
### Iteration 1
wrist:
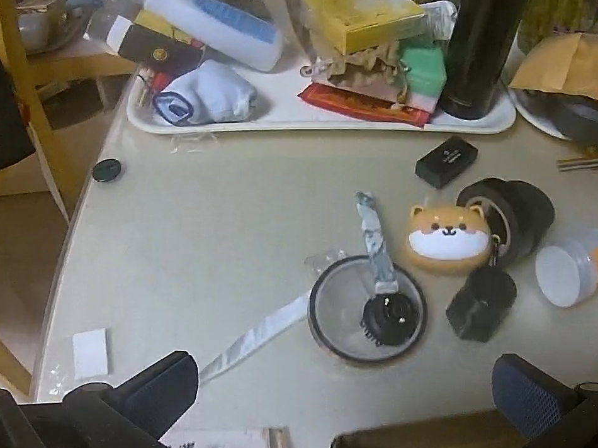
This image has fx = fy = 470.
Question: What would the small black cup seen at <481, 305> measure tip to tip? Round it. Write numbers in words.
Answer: Six centimetres.


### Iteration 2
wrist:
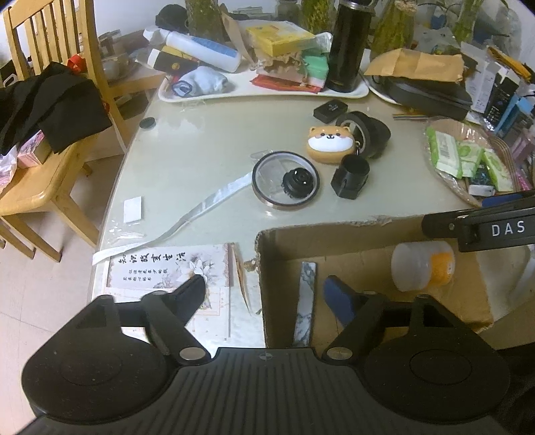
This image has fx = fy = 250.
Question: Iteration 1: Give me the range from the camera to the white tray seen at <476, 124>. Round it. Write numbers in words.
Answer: Forty-eight centimetres.

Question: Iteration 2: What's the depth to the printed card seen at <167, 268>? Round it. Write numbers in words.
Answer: Twenty-seven centimetres.

